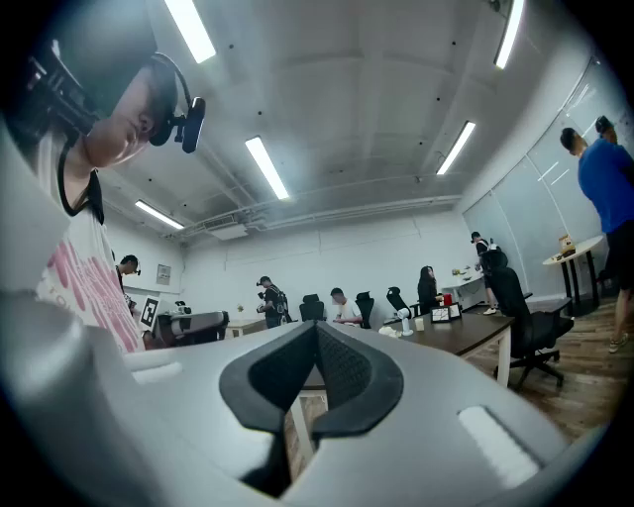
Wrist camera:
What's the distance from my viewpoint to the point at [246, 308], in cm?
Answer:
About 321.2 cm.
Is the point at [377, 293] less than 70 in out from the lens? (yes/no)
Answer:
No.
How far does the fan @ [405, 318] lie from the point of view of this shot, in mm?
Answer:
About 849 mm.
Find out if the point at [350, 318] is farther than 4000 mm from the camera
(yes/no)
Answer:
No.
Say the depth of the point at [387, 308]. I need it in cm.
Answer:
About 279.3 cm.
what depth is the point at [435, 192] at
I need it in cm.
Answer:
About 327.8 cm.
